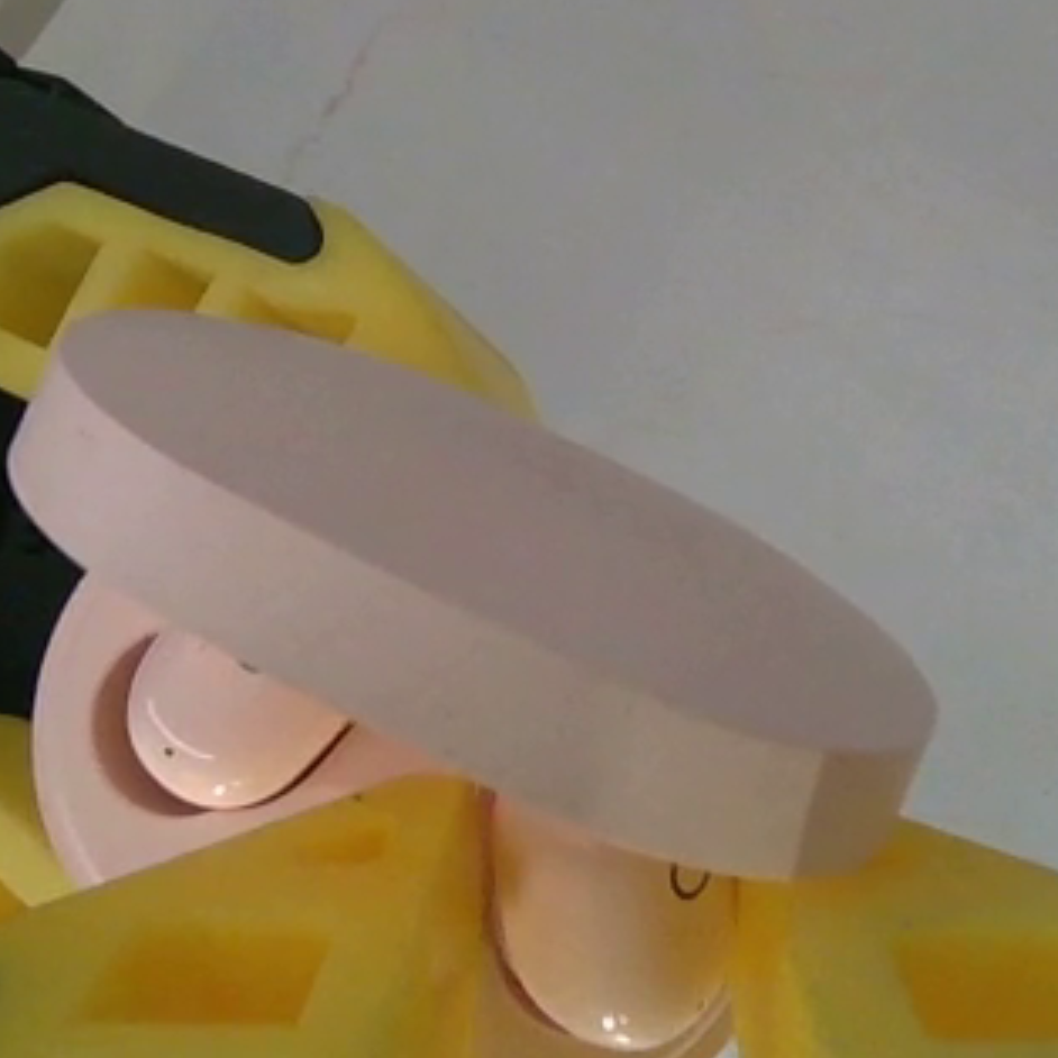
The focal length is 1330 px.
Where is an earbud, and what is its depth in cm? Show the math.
Position in the image: (220, 732)
Edges: (132, 688), (298, 778)
Apparent size = √((298 − 132)² + (778 − 688)²) = 189 px
Physical size ≈ 1.4 cm
Distance = focal length × physical size ÷ apparent size = 1330 × 1.4 ÷ 189 = 9.9 cm
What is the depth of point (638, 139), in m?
0.48
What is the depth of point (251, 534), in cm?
6.8
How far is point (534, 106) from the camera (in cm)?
50.9
